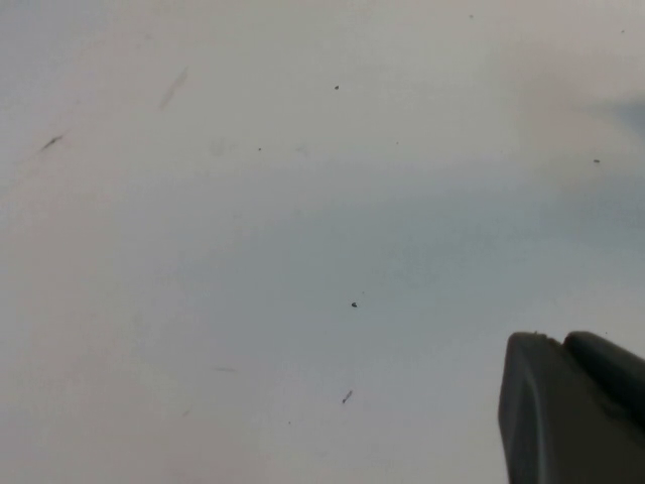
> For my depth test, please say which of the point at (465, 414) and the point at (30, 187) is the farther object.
the point at (30, 187)
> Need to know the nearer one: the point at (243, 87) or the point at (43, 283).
the point at (43, 283)
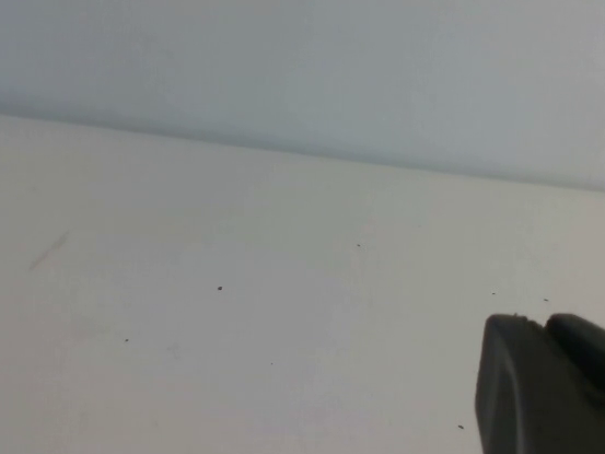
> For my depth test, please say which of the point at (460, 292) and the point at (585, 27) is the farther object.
the point at (585, 27)
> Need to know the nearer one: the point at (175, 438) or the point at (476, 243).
the point at (175, 438)
